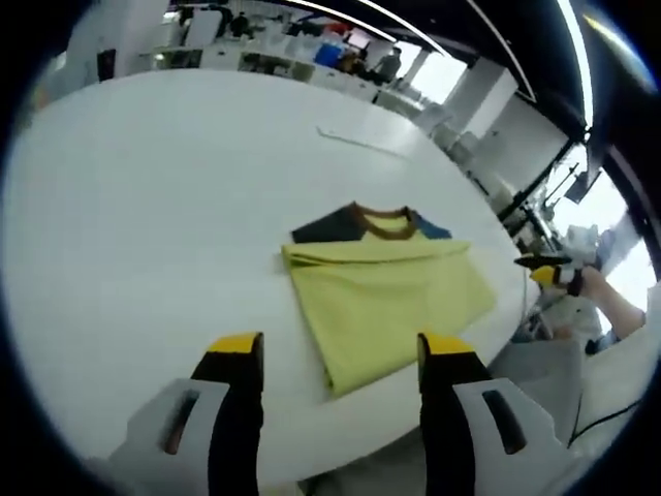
How far into the scene is the spot at column 366, row 110, counting from the camera?
[A] 0.236 meters
[B] 0.361 meters
[C] 0.846 meters
[D] 0.553 meters
Answer:
C
does the spot at column 380, row 78 sit further than 1.6 meters away from the lens
[A] No
[B] Yes
Answer:
B
Find the distance between the spot at column 240, row 75 and the camera.
[A] 0.378 meters
[B] 0.621 meters
Answer:
B
Given the spot at column 301, row 171 and the spot at column 303, row 416, return the one closer to the camera.
[A] the spot at column 303, row 416
[B] the spot at column 301, row 171
Answer:
A
